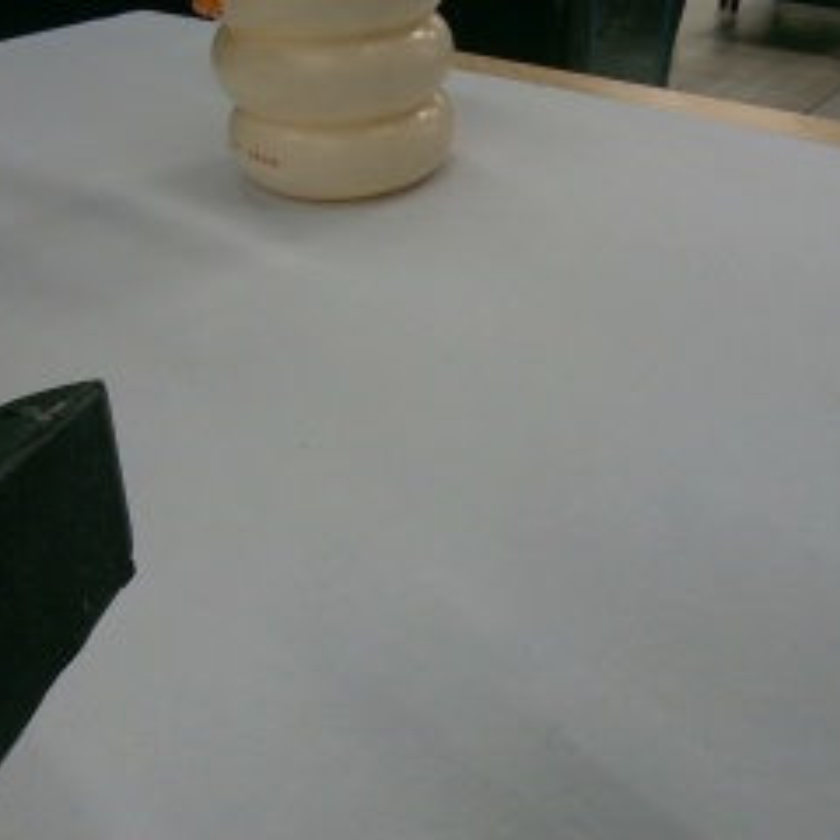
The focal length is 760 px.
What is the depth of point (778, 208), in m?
0.315
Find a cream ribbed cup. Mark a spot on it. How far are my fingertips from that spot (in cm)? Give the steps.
Where the fingertips would meet: pixel (506, 463), depth ≈ 11.2 cm
Cream ribbed cup: pixel (334, 96), depth ≈ 29.7 cm
Forward = object depth - fingertip depth = 29.7 - 11.2 = 18.5 cm
Right of the fingertips ≈ -5.3 cm
Down from the fingertips ≈ -13.3 cm
Distance = √(forward² + right² + down²) = √(18.5² + (-5.3)² + (-13.3)²) = 23.4 cm
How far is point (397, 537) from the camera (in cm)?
18.2
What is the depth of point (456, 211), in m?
0.321
